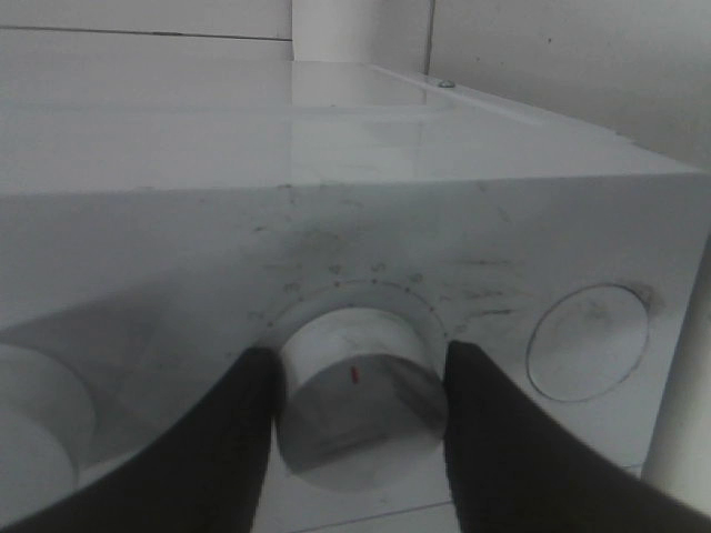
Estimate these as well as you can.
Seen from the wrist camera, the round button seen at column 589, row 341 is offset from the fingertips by 6 centimeters to the right.
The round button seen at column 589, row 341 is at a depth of 14 centimeters.
